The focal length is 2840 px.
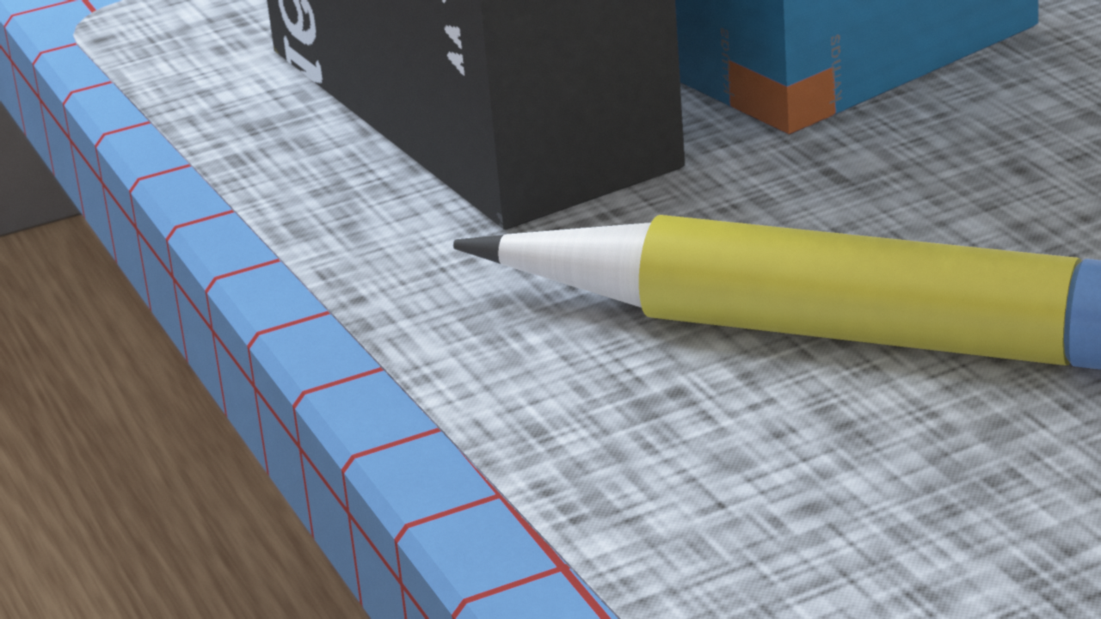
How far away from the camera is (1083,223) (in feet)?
1.567

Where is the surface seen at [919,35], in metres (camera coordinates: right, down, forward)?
(0.068, -0.051, 0.524)

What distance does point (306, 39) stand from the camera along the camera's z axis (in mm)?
543

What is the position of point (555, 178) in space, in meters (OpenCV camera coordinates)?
(0.001, -0.023, 0.491)

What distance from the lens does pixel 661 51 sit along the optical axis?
0.492m

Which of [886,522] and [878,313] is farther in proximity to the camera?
[878,313]

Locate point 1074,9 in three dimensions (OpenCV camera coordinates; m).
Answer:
(0.102, -0.058, 0.550)

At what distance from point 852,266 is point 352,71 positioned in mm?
127

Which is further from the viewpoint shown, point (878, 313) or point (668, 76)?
point (668, 76)

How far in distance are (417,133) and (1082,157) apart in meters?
0.118

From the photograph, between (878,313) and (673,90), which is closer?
(878,313)

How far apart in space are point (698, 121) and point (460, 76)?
5.6 cm

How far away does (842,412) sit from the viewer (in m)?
0.433

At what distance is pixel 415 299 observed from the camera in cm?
47.3

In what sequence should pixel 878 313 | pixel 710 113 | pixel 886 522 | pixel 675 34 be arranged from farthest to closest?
pixel 710 113, pixel 675 34, pixel 878 313, pixel 886 522

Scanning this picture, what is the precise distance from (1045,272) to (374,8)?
140 mm

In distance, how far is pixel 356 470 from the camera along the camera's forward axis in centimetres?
43.2

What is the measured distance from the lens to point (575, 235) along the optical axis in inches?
18.15

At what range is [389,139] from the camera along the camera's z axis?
523 millimetres

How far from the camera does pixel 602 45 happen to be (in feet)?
1.591

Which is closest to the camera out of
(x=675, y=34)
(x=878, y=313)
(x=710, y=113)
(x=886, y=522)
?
(x=886, y=522)

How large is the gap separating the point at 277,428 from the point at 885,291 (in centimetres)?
10.3

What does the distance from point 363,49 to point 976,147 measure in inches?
4.44
